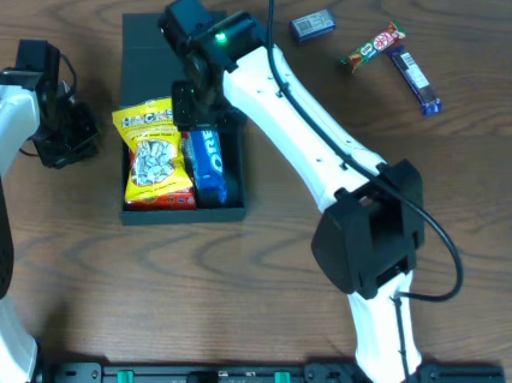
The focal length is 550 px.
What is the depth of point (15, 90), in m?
0.632
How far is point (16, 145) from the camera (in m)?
0.606
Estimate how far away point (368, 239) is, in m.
0.490
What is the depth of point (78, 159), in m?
0.848
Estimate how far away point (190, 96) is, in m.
0.734
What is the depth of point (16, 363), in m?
0.637
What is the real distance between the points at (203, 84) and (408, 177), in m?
0.236
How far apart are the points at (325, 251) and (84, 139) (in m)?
0.421
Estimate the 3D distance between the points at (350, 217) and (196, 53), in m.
0.234
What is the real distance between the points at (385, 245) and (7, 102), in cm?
42.3
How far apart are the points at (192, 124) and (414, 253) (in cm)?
32.6
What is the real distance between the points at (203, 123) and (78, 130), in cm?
20.0
